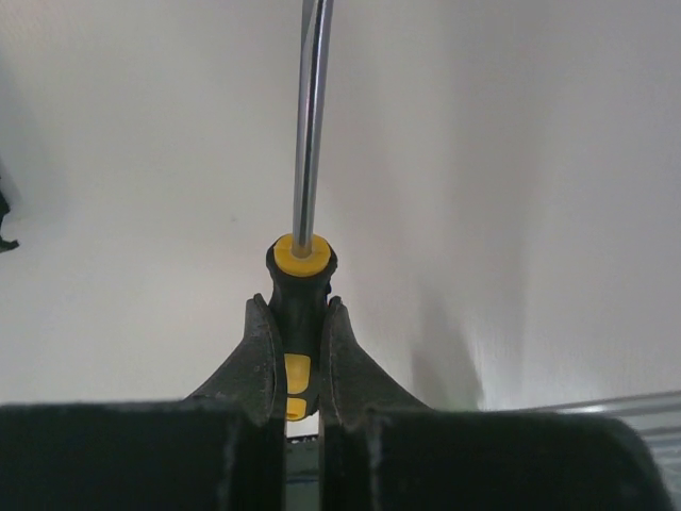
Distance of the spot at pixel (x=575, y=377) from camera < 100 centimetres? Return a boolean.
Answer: True
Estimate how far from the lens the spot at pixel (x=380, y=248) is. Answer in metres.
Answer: 0.378 metres.
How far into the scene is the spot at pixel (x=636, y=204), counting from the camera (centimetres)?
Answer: 36.2 centimetres.
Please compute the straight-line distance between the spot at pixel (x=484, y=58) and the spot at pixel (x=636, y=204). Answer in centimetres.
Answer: 16.7 centimetres.
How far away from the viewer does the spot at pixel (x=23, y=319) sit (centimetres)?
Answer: 40.6 centimetres.
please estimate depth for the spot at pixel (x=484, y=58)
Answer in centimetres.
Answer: 31.4 centimetres.
